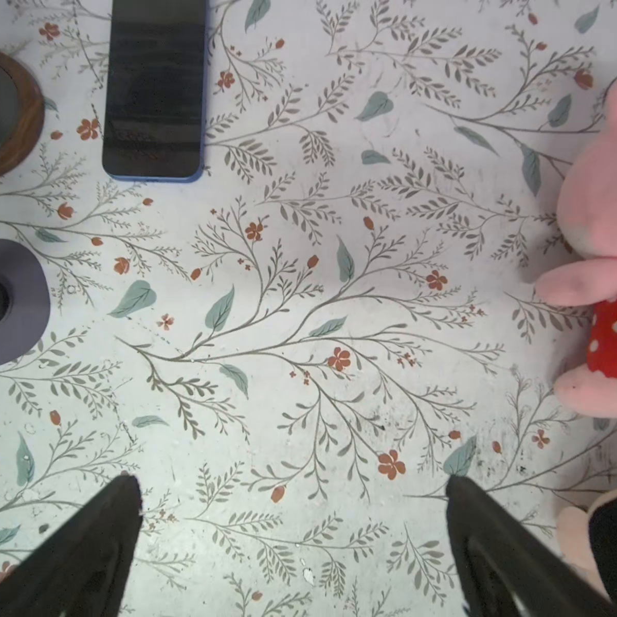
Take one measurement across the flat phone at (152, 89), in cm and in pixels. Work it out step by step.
True span ≈ 7.1 cm
Edge pixels: (107, 88), (204, 91)
Span in pixels = √((204 − 107)² + (91 − 88)²) = 97 px
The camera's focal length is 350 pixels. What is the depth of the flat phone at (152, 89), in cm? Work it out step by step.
Depth = focal length × true span ÷ span in pixels = 350 × 7.1 ÷ 97 = 25.6 cm
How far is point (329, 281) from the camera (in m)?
0.251
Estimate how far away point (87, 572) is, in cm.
7.2
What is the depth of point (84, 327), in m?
0.240
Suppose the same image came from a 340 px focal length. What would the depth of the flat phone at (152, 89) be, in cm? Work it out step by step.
Depth = focal length × true span ÷ span in pixels = 340 × 7.1 ÷ 97 = 24.9 cm
